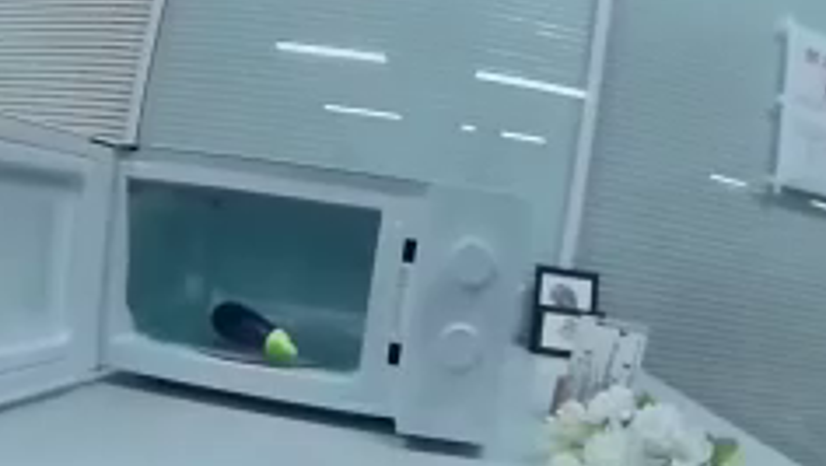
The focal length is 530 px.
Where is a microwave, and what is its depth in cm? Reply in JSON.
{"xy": [432, 313], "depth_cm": 47.7}
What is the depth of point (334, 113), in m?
1.150
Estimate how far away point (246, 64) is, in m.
1.123
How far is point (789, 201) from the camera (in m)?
1.260
